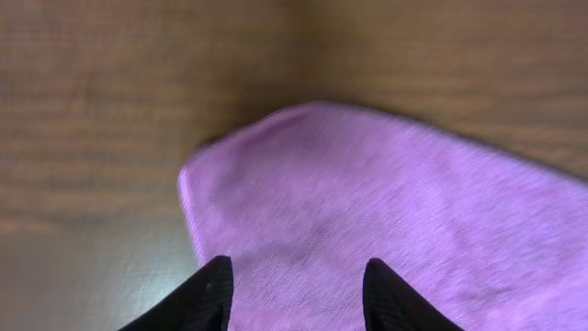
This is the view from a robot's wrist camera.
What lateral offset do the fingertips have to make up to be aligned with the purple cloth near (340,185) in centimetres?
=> right: 2.7 centimetres
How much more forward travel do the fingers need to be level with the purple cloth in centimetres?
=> 8.6 centimetres
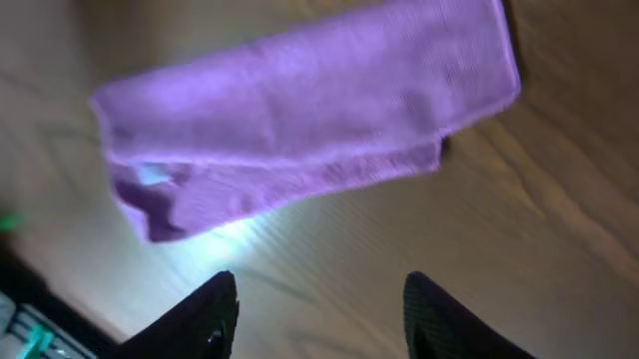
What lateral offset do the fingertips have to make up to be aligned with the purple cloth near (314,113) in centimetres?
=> left: 0.3 centimetres
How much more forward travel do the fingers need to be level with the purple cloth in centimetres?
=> 17.6 centimetres
